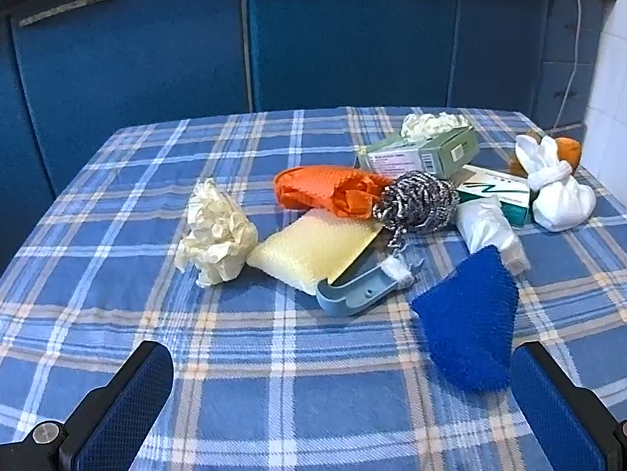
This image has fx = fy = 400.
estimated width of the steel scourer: 4.4 centimetres
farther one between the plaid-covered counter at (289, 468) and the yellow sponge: The yellow sponge
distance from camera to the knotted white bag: 28.6 centimetres
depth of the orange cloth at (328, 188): 26.2 centimetres
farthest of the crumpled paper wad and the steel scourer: The steel scourer
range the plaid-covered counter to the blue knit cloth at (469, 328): 10.5 centimetres
